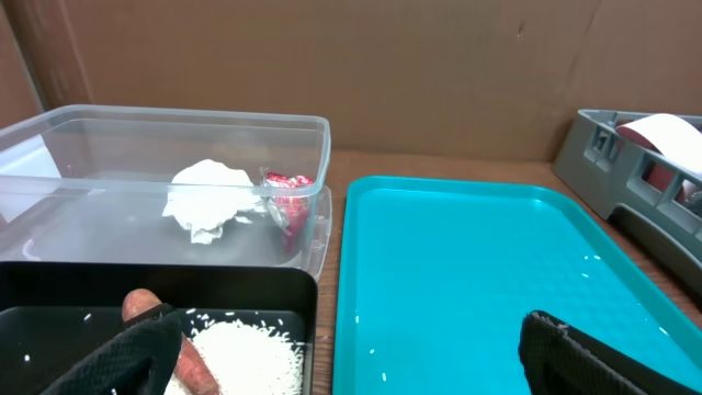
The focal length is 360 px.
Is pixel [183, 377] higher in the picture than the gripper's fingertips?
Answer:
No
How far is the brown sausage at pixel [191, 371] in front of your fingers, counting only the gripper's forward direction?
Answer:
~3 inches
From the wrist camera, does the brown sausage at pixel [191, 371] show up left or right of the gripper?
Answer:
Left
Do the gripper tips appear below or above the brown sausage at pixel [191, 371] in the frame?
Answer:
Above
